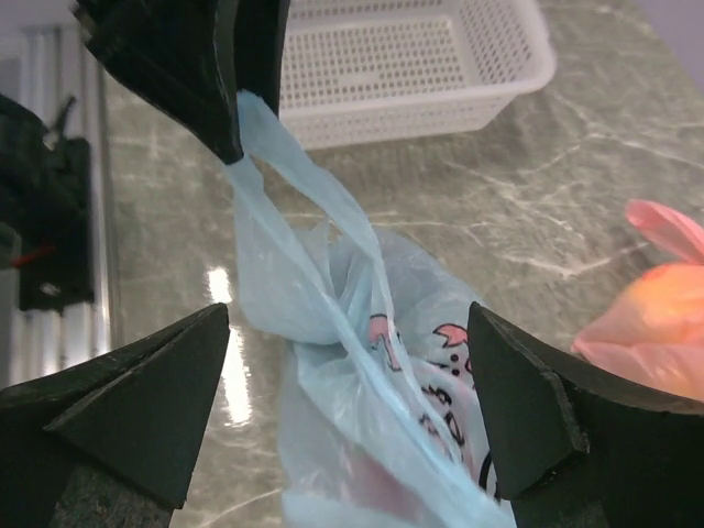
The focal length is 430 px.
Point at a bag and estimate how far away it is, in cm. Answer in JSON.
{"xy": [385, 448], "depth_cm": 23.9}
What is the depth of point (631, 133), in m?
0.50
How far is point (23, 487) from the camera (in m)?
0.06
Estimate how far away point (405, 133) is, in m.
0.48
